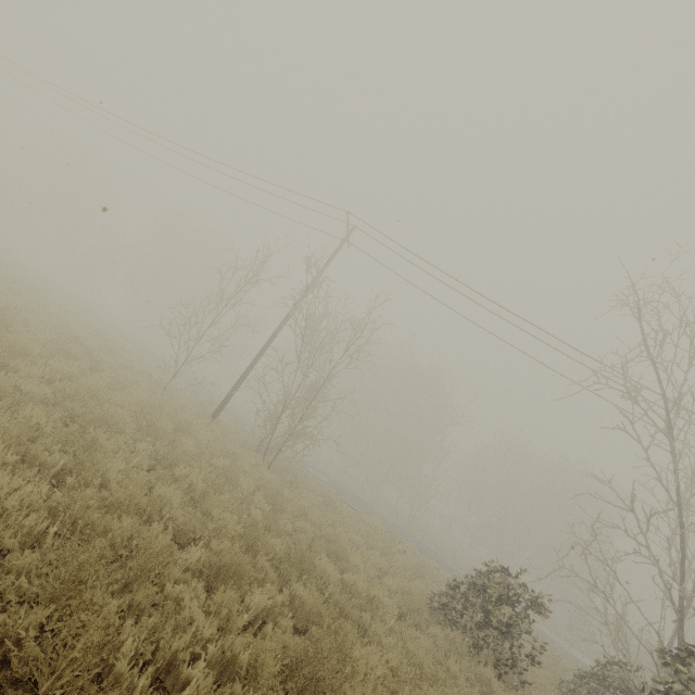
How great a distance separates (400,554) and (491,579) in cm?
627

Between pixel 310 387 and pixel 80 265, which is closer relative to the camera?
pixel 310 387

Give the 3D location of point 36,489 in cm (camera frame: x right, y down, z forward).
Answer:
(-401, 183, 448)

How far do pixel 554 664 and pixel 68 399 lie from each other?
55.9ft

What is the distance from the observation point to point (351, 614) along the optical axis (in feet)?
21.3

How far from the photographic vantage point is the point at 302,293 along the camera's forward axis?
1574cm

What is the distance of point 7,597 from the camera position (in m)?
3.14

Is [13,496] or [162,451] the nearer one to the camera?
[13,496]

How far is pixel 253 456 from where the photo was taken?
13.7 m

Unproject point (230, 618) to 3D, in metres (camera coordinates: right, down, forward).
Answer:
(-1.57, 3.65, 4.69)

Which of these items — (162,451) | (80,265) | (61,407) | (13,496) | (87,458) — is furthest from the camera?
(80,265)

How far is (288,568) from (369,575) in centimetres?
428

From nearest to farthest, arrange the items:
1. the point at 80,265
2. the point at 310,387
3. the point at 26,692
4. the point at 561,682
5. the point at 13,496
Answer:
the point at 26,692
the point at 13,496
the point at 561,682
the point at 310,387
the point at 80,265

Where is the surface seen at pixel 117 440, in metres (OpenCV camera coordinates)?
(-4.69, 1.89, 7.09)

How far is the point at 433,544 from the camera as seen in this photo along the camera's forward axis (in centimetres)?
2752

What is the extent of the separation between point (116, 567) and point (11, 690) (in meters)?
1.48

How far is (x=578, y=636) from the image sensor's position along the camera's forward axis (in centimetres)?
2709

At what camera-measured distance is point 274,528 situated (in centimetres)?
797

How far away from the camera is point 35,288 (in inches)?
727

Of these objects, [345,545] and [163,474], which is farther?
[345,545]
